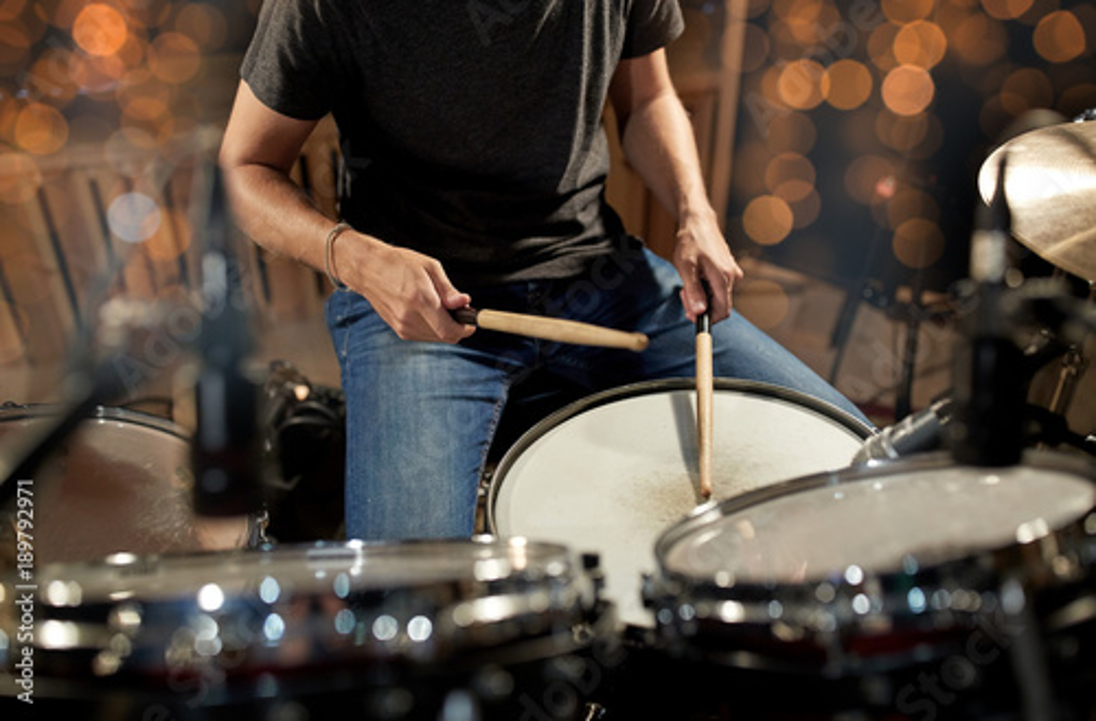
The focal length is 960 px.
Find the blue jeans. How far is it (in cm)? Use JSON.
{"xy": [485, 371], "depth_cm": 101.4}
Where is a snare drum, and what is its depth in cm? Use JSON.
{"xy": [654, 467], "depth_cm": 87.3}
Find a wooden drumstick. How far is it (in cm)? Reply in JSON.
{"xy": [551, 329], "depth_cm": 89.3}
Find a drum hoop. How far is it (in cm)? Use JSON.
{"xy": [494, 632], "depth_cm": 57.8}
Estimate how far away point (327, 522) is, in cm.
131.0
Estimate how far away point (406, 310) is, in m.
0.912
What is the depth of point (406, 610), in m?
0.576
